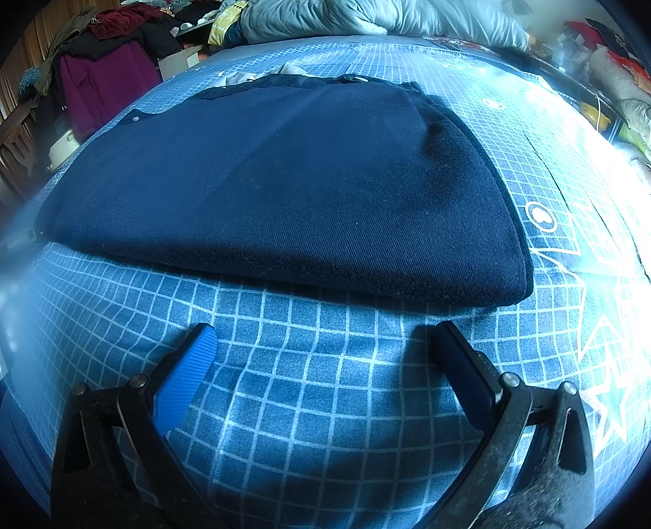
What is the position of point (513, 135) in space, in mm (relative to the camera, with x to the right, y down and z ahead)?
(218, -146, 196)

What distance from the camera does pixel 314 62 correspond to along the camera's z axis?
0.39 m

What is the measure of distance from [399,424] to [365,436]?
0.045 ft

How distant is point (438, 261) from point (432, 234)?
1.3 cm

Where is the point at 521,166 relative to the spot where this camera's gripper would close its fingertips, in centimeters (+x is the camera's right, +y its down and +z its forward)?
(18.1, -12.5, 3.4)

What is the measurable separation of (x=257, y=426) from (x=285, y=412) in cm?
1.4

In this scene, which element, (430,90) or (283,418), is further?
(430,90)

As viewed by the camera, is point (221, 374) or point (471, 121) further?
point (471, 121)

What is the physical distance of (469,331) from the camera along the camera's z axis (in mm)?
99

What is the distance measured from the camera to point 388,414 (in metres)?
0.08

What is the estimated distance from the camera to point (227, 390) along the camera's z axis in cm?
9.3

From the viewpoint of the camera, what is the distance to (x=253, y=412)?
0.09m

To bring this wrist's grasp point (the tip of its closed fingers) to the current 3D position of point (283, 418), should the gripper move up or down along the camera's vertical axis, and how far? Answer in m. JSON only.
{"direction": "down", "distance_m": 0.025}

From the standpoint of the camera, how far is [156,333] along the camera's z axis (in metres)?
0.11

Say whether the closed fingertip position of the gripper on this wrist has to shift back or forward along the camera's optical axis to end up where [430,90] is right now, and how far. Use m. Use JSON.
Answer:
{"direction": "forward", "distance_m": 0.137}

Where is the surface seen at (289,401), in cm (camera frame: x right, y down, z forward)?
(-1.3, 5.5, 9.0)

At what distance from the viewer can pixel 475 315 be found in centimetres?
10.2

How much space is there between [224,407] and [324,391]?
0.143ft

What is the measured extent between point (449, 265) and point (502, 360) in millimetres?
58

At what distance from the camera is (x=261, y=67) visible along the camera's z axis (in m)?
0.42

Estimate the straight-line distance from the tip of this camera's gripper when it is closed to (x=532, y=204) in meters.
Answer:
0.18

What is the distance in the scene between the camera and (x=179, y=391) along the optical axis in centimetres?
7.1

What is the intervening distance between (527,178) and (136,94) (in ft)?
4.84

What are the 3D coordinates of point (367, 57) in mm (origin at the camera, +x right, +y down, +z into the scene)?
(98, -447, 402)

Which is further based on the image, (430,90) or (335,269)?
(430,90)
